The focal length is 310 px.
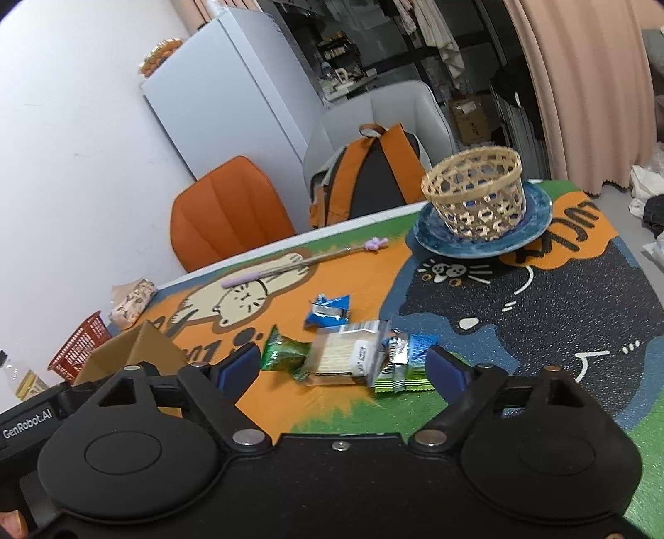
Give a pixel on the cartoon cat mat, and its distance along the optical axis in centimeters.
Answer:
[540,299], 23.2 centimeters

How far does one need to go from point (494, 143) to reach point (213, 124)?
228.9cm

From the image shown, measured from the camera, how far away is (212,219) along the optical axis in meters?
1.130

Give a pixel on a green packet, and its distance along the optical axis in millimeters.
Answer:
(282, 353), 277 millimeters

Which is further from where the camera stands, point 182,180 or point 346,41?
point 346,41

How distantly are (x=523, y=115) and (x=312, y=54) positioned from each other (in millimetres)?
2100

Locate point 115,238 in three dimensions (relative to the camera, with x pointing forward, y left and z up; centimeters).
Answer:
(87.6, 79.0, 12.5)

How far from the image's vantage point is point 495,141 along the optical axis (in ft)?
7.550

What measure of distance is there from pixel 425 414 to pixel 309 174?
814 millimetres

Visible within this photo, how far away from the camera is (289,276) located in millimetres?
466

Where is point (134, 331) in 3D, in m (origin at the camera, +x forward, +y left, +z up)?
(0.327, 0.262, -0.073)

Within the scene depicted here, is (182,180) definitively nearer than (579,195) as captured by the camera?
No

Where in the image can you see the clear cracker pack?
[349,355]

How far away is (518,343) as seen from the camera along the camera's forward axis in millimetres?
213

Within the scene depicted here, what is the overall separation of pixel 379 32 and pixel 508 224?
10.326ft

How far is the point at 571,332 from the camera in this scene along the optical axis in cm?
19.1

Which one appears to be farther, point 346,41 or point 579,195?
point 346,41

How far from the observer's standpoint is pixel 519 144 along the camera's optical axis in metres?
1.377

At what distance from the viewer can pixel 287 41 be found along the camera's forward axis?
1177 millimetres

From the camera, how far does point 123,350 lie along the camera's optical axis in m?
0.329
